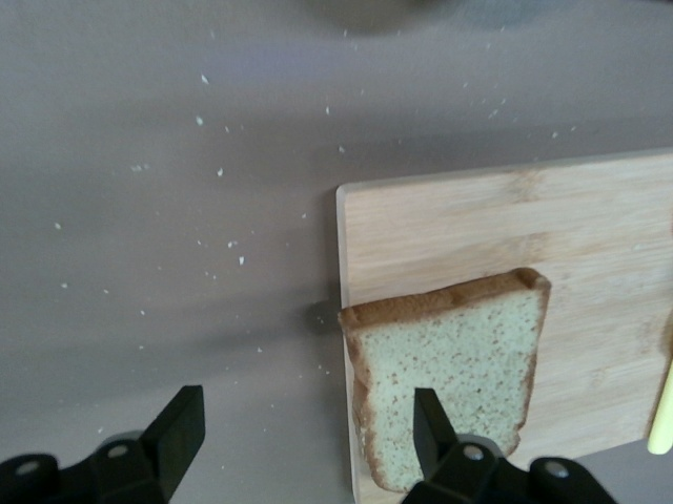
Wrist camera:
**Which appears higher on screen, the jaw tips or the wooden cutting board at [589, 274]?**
the wooden cutting board at [589, 274]

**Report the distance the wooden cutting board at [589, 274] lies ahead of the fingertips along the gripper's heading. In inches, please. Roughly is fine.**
3 inches

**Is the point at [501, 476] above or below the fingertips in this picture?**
below

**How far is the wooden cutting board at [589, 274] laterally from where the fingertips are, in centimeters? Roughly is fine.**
16 centimeters right

